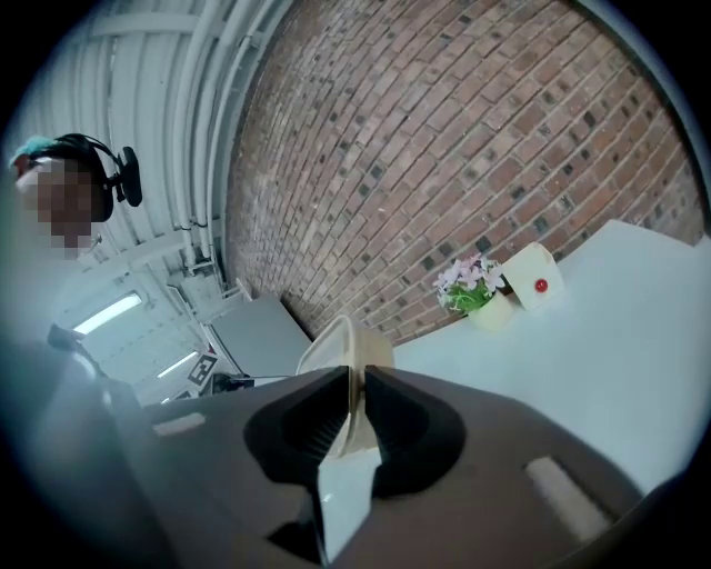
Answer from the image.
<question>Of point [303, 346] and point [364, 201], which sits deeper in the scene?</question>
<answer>point [303, 346]</answer>
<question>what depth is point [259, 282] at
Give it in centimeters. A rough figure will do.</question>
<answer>That's 147 centimeters.</answer>
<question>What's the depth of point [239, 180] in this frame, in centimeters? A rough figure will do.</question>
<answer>Somewhere near 101 centimeters.</answer>
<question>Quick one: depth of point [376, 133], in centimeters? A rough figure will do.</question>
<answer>Estimated at 45 centimeters.</answer>
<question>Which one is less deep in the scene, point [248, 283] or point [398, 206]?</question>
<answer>Point [398, 206] is in front.</answer>
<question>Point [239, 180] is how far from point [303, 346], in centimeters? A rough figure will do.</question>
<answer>roughly 135 centimeters</answer>
